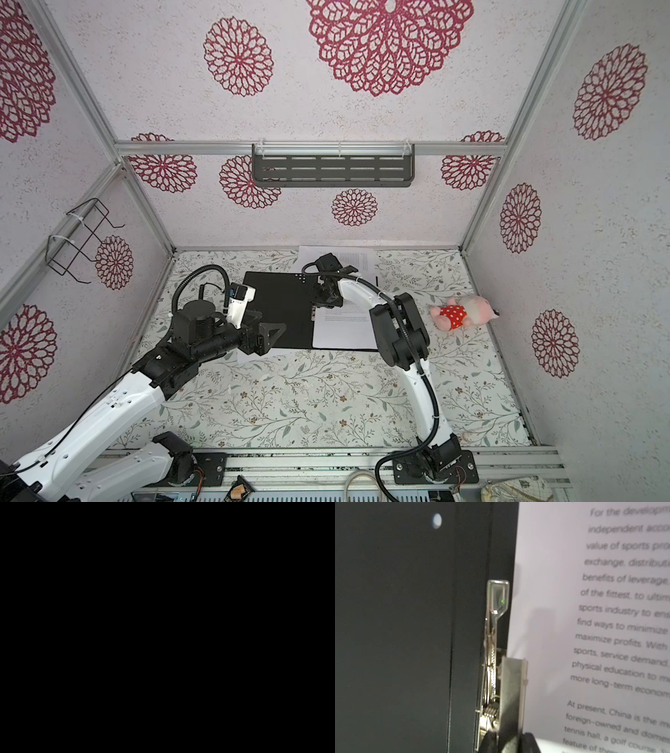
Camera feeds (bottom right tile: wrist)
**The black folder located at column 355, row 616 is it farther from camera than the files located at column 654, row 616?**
Yes

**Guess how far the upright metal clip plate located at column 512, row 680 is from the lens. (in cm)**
~8 cm

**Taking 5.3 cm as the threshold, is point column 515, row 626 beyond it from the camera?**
Yes

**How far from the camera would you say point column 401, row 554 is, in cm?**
~13 cm

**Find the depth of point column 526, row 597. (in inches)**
~4 in

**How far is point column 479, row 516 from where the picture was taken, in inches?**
~4 in

